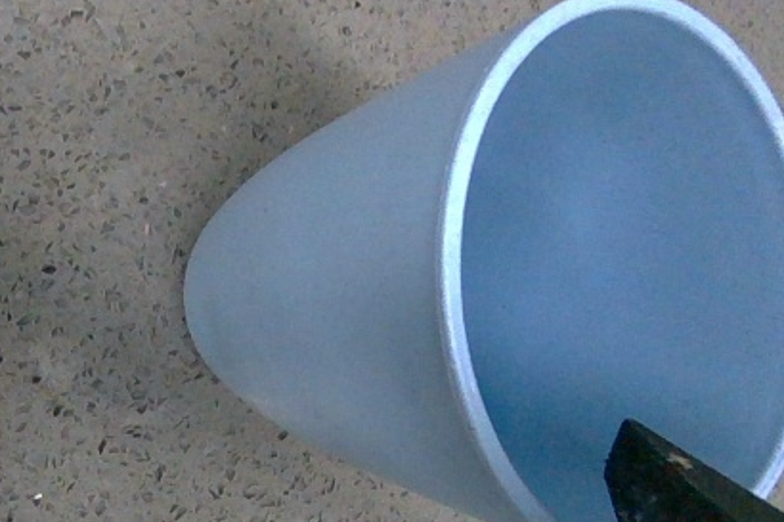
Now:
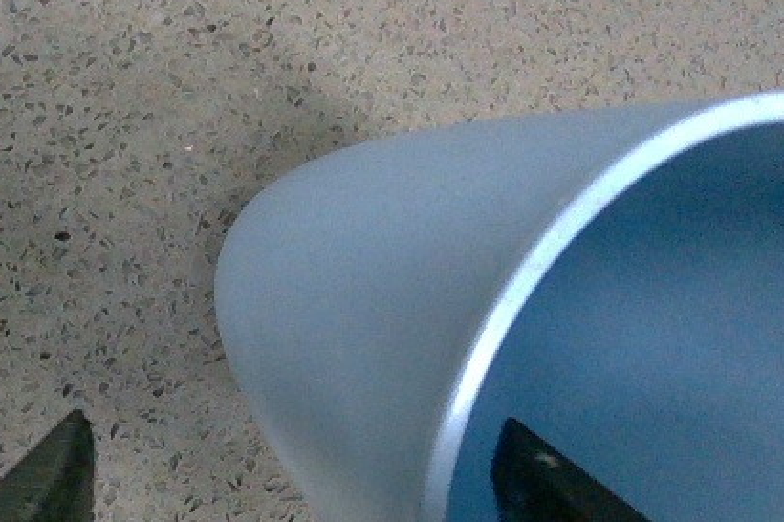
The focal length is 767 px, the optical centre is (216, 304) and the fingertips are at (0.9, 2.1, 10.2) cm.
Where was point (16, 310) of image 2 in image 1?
[8, 338]
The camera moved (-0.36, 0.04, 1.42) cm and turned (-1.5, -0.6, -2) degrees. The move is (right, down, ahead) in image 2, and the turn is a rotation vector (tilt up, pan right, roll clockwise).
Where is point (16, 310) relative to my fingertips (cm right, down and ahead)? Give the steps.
Same point in image 1: (8, 338)
Lens distortion: small
Corrected for the turn = (8, 338) rotated by (1.5, 0.6, 2) degrees = (16, 311)
Disparity in y = 311 - 310 = 1 px, too small to triangulate
Depth ≈ 14.9 cm
Right of the camera = (x - centre x) * depth / focal length = (16 - 216) * 14.9 / 767 = -3.9 cm
Down from the camera = (y - centre y) * depth / focal length = (310 - 304) * 14.9 / 767 = 0.1 cm
From the fingertips = (right, down, depth) - fingertips = (-3.9, 0.1, 14.9) - (0.9, 2.1, 10.2) = (-4.8, -2.0, 4.7) cm
Is that point where the fingertips would close? no
